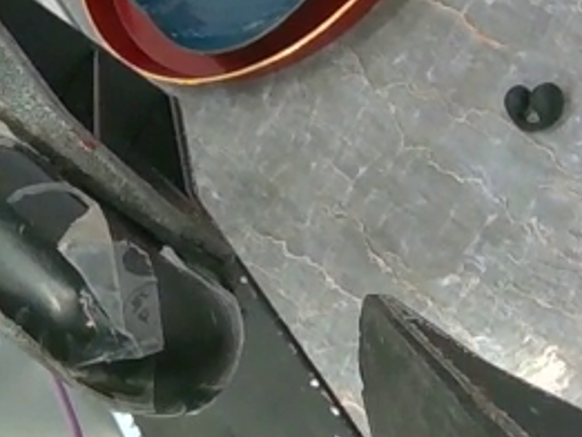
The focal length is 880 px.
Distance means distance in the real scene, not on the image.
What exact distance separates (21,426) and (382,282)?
0.942ft

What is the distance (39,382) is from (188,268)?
47.8 cm

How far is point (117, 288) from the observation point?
0.13 metres

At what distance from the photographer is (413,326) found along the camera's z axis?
12.8 cm

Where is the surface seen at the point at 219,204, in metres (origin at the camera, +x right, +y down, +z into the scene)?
(-0.044, -0.009, 0.529)

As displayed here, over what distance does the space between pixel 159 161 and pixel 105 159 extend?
46 mm

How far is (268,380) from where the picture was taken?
18.96 inches

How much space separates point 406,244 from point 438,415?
0.35 meters

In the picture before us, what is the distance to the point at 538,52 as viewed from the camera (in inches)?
17.06

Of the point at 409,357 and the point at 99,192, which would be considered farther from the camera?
the point at 99,192

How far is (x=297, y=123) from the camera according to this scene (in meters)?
0.51

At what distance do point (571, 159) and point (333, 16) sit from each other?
0.14 meters

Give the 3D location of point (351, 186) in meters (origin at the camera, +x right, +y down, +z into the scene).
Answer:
(0.031, -0.018, 0.479)

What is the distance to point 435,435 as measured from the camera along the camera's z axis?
107 mm

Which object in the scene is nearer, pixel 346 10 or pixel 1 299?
pixel 1 299

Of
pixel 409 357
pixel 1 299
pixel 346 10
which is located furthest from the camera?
pixel 346 10

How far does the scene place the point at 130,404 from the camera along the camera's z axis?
5.39 inches

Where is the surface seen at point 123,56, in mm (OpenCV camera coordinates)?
(-111, -107, 564)

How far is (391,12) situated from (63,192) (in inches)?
14.69

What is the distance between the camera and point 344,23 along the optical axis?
0.48 meters

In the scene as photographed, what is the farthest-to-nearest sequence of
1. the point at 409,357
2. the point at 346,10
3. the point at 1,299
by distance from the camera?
the point at 346,10
the point at 1,299
the point at 409,357

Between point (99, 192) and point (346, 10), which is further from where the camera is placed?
point (346, 10)

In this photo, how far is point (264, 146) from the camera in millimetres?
519
